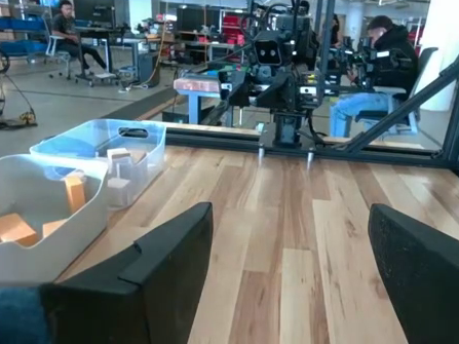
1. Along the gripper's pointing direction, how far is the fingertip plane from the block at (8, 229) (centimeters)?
Looks like 21.3 cm.
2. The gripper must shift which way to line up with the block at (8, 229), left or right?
From what I can see, left.
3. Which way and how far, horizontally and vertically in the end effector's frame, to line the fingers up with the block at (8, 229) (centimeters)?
It's 29.2 cm left and 13.5 cm down.
